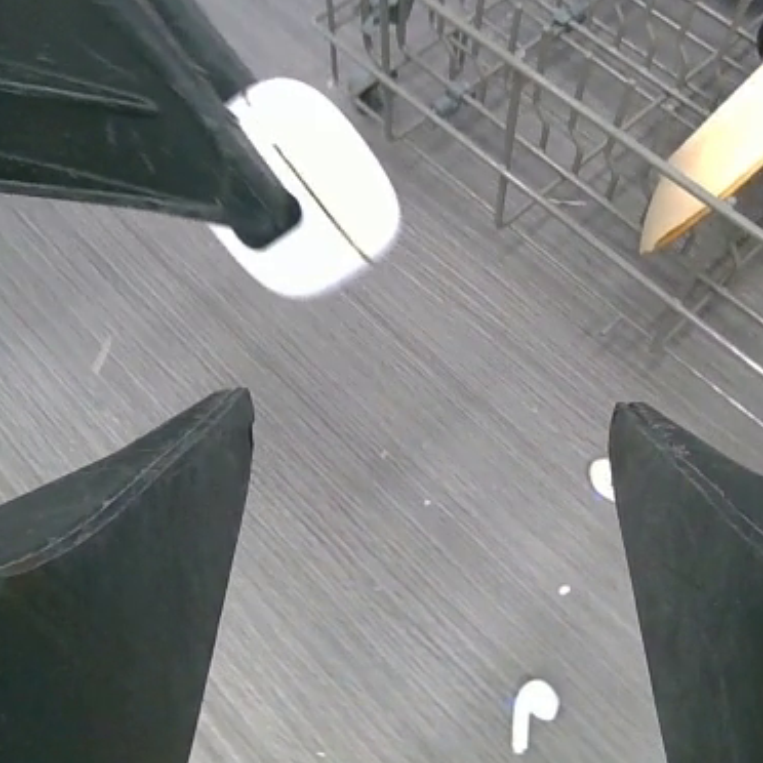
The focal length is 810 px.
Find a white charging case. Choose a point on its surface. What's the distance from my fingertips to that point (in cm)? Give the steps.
Where the fingertips would meet: at (426, 424), depth ≈ 14.9 cm
White charging case: at (312, 148), depth ≈ 19.6 cm
Ahead = object depth − fingertip depth = 19.6 − 14.9 = 4.7 cm
Right of the fingertips ≈ -2.9 cm
Down from the fingertips ≈ -6.1 cm
Total distance = √(ahead² + right² + down²) = √(4.7² + (-2.9)² + (-6.1)²) = 8.2 cm
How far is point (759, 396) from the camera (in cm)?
44.3
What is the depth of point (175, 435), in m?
0.121
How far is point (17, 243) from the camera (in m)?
0.480
